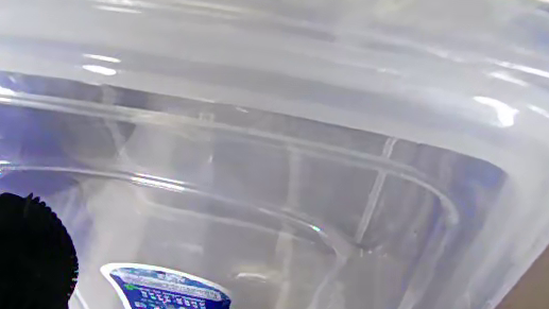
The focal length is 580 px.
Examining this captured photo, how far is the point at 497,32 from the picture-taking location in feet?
0.212

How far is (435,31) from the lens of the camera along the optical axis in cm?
6.3

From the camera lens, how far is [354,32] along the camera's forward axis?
0.208ft

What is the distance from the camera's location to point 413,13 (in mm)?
63

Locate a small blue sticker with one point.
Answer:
(169, 299)
